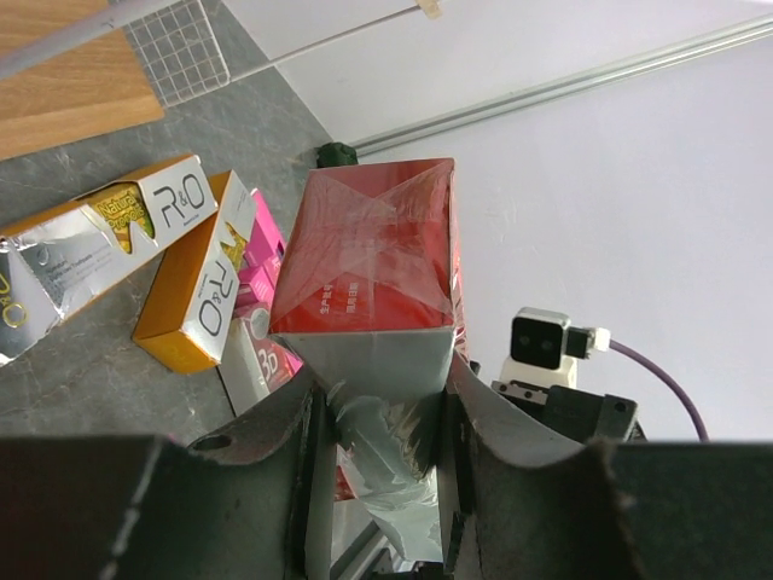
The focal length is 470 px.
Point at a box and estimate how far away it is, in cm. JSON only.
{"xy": [65, 254], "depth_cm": 24.1}
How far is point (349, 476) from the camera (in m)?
0.140
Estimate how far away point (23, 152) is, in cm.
26.3
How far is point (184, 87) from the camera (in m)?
0.390
